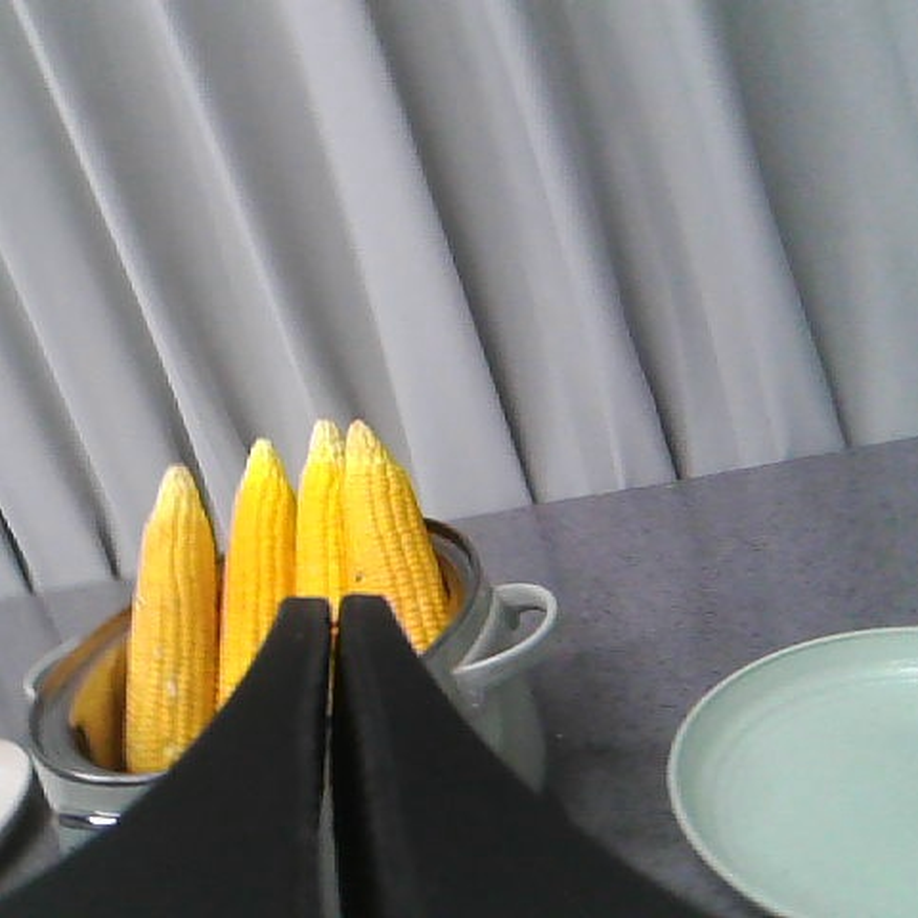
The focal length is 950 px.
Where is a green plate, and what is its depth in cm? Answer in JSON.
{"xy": [808, 765], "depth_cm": 44.3}
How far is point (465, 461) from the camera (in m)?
0.858
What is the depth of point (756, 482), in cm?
75.2
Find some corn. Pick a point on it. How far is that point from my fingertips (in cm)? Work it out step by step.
Where the fingertips would meet: at (334, 666), depth: about 12.0 cm
Corn: at (171, 641), depth: about 51.4 cm
Ahead = object depth - fingertip depth = 51.4 - 12.0 = 39.4 cm
Right of the fingertips: about -8.8 cm
Down from the fingertips: about 8.5 cm
Distance = sqrt(ahead^2 + right^2 + down^2) = sqrt(39.4^2 + (-8.8)^2 + 8.5^2) = 41.3 cm
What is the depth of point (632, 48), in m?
0.704
